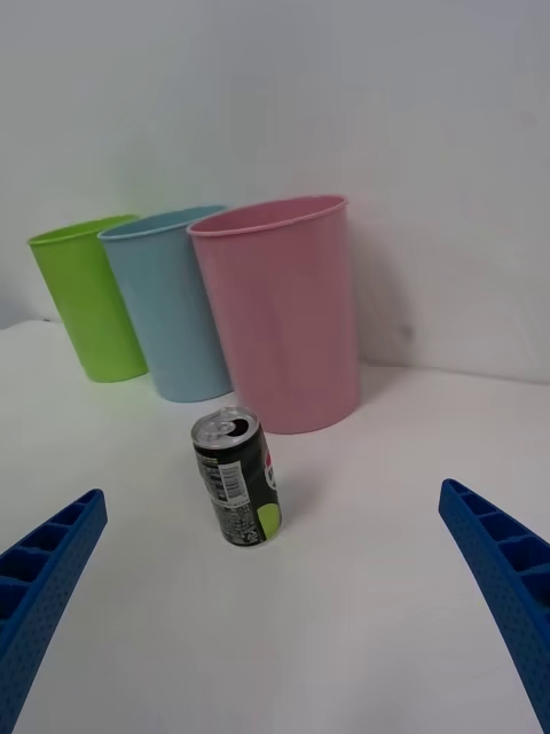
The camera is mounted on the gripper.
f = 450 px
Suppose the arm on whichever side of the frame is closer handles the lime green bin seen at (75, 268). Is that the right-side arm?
No
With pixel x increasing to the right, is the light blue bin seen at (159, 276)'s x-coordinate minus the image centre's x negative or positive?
Negative
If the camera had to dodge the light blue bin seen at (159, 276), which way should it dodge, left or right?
Right
